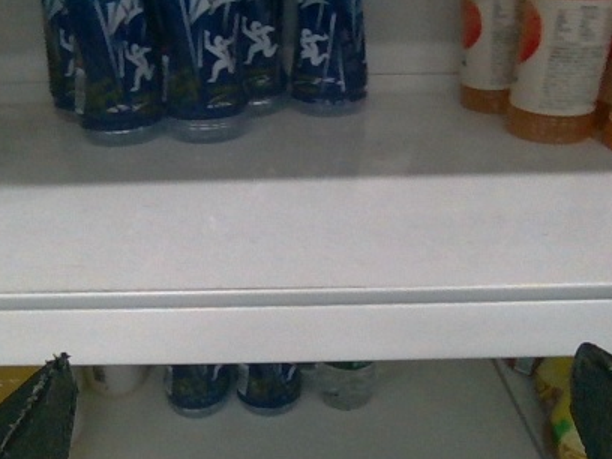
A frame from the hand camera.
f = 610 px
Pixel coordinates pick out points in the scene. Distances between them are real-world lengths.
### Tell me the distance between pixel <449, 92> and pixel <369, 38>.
0.093 m

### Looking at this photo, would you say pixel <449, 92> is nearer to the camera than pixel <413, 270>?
nope

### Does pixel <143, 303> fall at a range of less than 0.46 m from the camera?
yep

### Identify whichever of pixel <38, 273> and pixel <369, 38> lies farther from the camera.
pixel <369, 38>

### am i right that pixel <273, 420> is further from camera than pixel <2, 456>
yep

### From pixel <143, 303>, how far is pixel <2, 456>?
0.226 m

